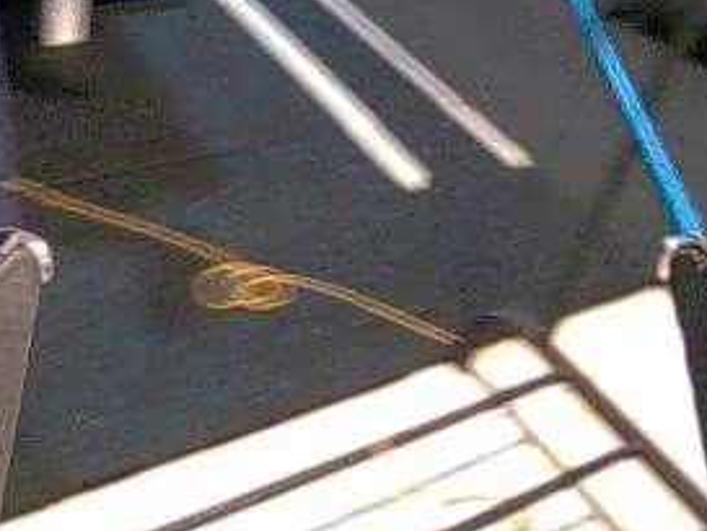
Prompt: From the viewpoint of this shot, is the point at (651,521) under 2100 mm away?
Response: yep

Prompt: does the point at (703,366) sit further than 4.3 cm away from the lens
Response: yep

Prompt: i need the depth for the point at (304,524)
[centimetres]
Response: The depth is 106.2 cm.

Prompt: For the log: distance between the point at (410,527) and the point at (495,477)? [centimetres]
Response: Looks like 11.8 cm.

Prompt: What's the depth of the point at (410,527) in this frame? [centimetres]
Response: The point at (410,527) sits about 107.6 cm away.

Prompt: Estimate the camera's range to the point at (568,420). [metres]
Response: I'd estimate 1.199 m.

